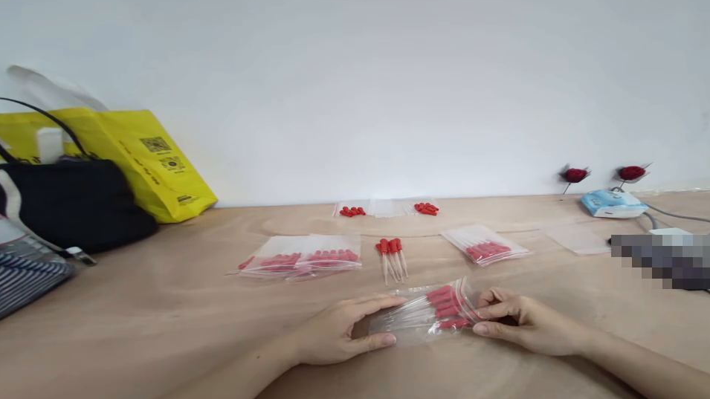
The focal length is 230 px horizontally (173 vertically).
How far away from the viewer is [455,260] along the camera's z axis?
0.359 m

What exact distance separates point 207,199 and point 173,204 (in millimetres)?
89

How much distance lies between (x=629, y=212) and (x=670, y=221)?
0.112 meters

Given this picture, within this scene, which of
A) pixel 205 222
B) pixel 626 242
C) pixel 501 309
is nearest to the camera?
pixel 501 309

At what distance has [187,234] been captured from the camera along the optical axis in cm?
60.4

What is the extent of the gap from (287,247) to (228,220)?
0.882ft

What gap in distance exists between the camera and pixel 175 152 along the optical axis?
686 mm

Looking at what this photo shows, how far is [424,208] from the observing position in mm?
570

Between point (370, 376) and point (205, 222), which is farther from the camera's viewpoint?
point (205, 222)

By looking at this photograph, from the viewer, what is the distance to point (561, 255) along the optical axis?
1.091 feet

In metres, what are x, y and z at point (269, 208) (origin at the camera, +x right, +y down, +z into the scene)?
(-0.216, 0.036, 0.700)

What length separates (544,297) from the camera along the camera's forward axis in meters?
0.255

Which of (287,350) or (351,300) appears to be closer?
(287,350)

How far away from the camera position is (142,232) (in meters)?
0.629

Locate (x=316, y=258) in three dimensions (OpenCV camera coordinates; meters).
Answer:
(-0.061, 0.129, 0.398)

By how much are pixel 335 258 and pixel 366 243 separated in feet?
0.267

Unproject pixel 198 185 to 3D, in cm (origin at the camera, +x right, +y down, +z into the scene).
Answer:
(-38.4, -4.2, 72.9)

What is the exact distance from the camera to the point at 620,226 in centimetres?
38.9

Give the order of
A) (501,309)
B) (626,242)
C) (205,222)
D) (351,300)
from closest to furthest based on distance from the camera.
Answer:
(501,309)
(351,300)
(626,242)
(205,222)

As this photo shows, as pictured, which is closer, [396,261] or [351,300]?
[351,300]

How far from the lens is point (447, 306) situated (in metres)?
0.266

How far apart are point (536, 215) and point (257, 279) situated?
59.7cm

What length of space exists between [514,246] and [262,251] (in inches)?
17.42
